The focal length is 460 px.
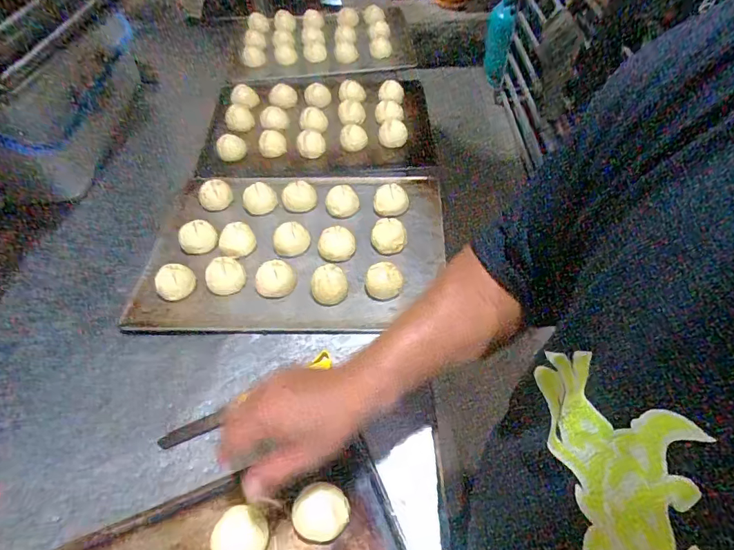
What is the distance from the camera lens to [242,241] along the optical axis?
0.716 meters

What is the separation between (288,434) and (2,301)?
512 millimetres

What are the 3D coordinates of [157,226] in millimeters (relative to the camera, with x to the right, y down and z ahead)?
(-348, -81, 782)

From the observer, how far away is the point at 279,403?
39.9 cm

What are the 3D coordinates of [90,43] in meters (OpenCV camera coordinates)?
(-0.415, -0.347, 0.720)

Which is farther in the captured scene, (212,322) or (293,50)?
(293,50)

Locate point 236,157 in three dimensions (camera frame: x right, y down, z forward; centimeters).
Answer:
(-24.6, -22.1, 88.7)

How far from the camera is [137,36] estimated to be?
1.050 m

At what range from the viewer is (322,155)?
893 mm

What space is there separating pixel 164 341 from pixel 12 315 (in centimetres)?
21.7

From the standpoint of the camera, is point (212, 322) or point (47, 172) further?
point (47, 172)

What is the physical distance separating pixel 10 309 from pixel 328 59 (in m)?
0.830

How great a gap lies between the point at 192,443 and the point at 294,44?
0.987m

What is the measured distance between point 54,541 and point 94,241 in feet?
1.413

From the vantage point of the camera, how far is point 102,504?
1.640 feet

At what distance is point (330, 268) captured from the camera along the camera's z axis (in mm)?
645

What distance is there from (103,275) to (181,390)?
0.850 feet

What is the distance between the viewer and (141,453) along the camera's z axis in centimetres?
53.8

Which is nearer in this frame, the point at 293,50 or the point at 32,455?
the point at 32,455

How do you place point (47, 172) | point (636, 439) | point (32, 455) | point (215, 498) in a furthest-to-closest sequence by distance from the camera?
point (47, 172), point (32, 455), point (215, 498), point (636, 439)

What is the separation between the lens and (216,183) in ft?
2.589

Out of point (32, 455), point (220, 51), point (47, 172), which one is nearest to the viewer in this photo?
point (32, 455)

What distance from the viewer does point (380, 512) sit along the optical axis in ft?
1.523
